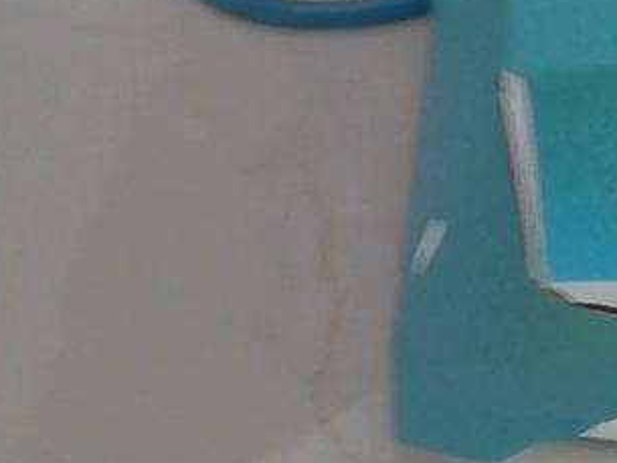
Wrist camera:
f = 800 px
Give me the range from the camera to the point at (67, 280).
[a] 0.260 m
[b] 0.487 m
[a]

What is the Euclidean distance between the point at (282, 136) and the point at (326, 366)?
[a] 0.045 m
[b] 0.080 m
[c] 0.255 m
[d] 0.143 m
[b]

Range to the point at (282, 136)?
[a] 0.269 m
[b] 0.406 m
[a]

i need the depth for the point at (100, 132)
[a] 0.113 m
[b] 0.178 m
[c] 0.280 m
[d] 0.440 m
[c]

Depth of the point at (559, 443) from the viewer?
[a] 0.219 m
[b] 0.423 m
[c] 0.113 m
[a]

